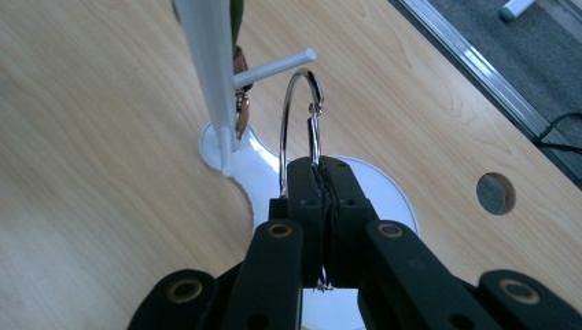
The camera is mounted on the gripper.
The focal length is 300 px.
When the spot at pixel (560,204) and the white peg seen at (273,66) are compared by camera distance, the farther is the spot at pixel (560,204).
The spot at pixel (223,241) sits 28.8 centimeters from the camera.
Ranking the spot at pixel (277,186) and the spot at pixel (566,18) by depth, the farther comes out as the spot at pixel (566,18).
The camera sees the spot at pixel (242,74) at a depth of 17.3 centimeters.
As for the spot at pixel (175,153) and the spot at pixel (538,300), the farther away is the spot at pixel (175,153).
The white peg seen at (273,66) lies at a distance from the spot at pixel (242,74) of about 2.0 centimeters.
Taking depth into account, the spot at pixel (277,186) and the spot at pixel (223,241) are 7.5 centimeters apart.
